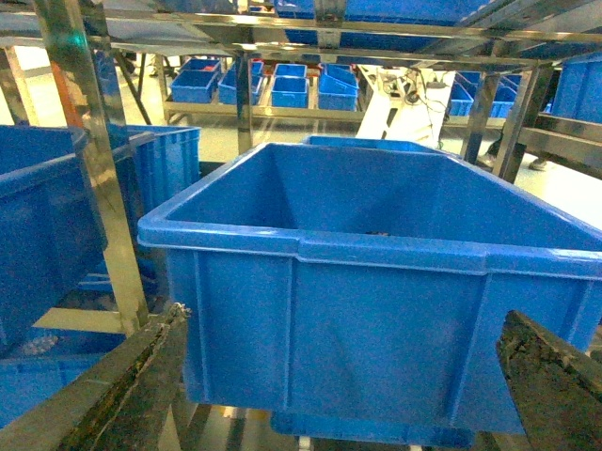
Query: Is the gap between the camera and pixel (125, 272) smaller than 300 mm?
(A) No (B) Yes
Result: (A)
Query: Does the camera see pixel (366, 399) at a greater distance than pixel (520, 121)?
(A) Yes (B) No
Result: (B)
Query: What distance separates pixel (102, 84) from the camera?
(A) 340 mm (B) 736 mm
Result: (A)
